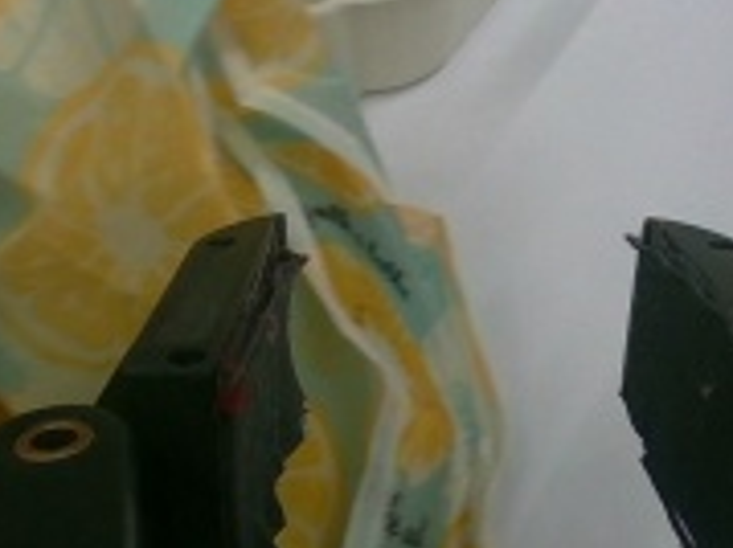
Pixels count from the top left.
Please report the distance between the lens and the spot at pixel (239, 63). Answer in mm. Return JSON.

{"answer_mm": 147}

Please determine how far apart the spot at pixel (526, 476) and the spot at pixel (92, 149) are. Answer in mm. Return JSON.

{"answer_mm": 99}

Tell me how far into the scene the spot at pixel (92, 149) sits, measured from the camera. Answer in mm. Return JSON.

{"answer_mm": 124}

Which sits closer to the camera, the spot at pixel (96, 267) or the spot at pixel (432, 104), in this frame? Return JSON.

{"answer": "spot at pixel (96, 267)"}

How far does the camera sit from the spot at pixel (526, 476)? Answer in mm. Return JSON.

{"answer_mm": 169}

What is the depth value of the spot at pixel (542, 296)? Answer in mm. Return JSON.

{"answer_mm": 186}

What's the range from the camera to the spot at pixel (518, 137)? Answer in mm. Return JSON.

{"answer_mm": 204}

